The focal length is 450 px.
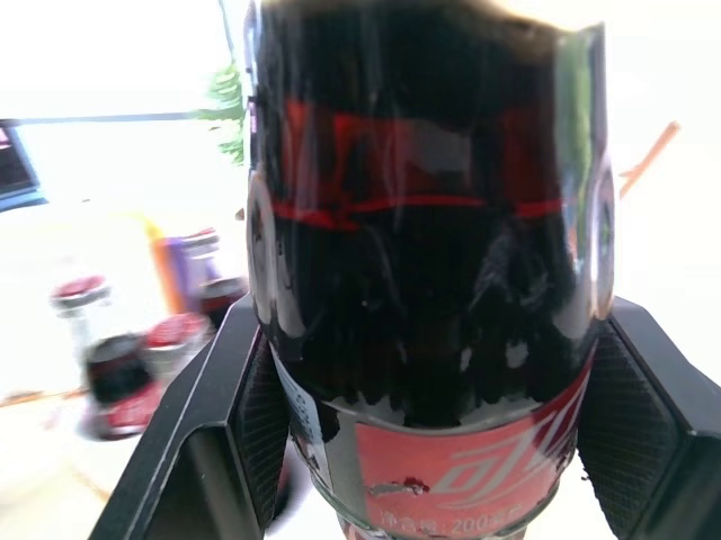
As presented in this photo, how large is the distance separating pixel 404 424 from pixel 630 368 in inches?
1.35

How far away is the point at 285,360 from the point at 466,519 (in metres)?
0.035

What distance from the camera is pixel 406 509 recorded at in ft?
0.204

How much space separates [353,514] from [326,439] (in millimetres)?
17

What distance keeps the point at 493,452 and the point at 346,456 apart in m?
0.020

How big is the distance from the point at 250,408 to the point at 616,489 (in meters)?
0.054

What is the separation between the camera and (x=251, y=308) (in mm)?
77

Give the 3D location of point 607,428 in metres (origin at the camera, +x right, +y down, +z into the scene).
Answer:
(0.038, 0.024, 0.067)

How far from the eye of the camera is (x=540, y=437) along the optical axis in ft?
0.197

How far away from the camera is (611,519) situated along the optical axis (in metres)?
0.064

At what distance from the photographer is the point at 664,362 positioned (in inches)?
2.43

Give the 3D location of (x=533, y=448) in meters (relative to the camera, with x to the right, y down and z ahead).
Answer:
(0.025, 0.025, 0.060)

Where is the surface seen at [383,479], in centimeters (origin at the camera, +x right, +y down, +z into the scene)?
(0.4, 2.9, 6.1)

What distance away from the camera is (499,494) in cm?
6.2

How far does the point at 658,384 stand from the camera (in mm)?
59

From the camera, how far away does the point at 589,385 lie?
0.071 m

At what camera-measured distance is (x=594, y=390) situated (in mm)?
70
